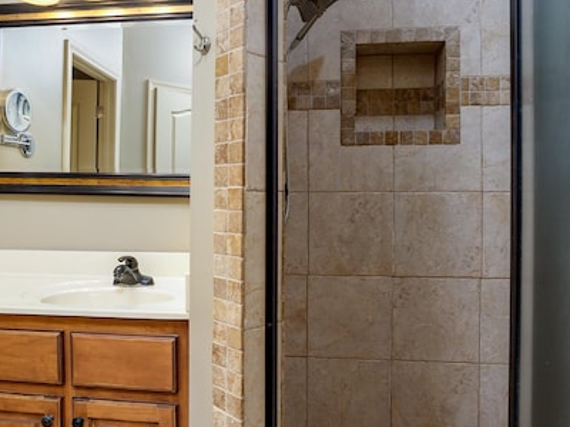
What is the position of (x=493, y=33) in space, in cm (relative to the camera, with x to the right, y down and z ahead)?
(80, -70, 184)

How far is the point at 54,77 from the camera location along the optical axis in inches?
71.7

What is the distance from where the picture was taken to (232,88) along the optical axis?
1.02 metres

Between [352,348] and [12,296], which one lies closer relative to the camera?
[12,296]

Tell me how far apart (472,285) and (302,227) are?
28.0 inches

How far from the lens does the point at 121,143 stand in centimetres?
180

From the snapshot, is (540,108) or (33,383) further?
(33,383)

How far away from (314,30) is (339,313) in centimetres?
116

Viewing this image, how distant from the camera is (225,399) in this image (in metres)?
1.03

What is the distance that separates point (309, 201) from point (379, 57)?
0.68 metres

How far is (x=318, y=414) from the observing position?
1884 millimetres

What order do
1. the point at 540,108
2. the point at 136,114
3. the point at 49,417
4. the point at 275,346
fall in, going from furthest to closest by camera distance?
the point at 136,114, the point at 49,417, the point at 275,346, the point at 540,108

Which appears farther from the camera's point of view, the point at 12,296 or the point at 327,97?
the point at 327,97

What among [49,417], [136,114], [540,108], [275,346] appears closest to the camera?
[540,108]

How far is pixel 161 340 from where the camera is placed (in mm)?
1278

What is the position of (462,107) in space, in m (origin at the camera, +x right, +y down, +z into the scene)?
(0.69, -0.42, 1.84)

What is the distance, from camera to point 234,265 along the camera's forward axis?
101 cm

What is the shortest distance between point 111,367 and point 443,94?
1.57 metres

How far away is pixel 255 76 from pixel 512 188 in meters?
0.56

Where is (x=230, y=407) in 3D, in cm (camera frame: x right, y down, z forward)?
(-13, 45, 102)

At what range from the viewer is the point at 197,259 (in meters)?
1.12

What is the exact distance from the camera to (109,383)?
1.29 m

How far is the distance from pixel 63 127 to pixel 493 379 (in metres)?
2.02
